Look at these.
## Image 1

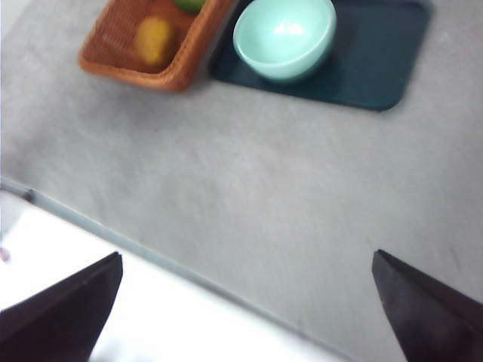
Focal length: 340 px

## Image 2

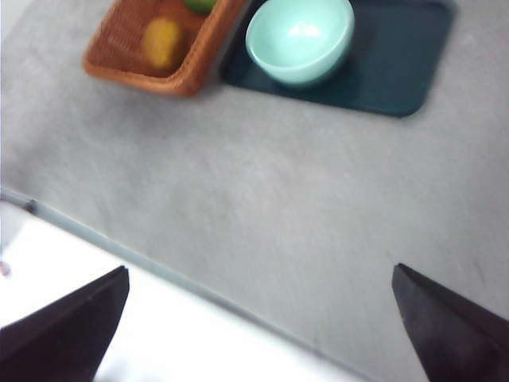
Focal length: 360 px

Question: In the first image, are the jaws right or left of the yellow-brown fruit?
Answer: right

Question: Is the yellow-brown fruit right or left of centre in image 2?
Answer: left

